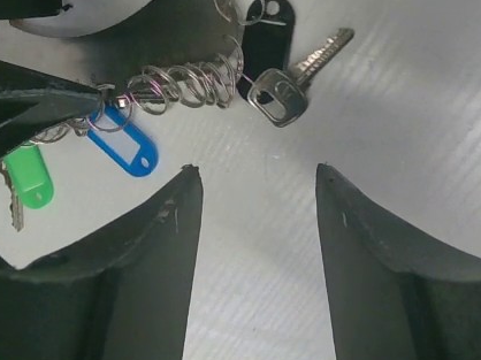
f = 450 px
Sweeping your gaze up the frame from its lower edge, which would you notice first, the silver key at <285, 87> or the green-capped key at <24, 162>? Return JSON. Answer: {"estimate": "the green-capped key"}
If the arm jogs its gripper a bit to the right in the camera image, does that move it away from or toward the blue tag at <129, 146>? Return JSON. Answer: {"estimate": "away from"}
Viewing this image upside down (turned, not mirrored), which side of the blue tag at <129, 146> is the silver key at <285, 87> on, left or right? Return JSON. Answer: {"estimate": "left"}
For someone facing the camera, would it be right to tell them the green-capped key at <24, 162> is on their right compared to the silver key at <285, 87>? Return JSON. Answer: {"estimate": "yes"}
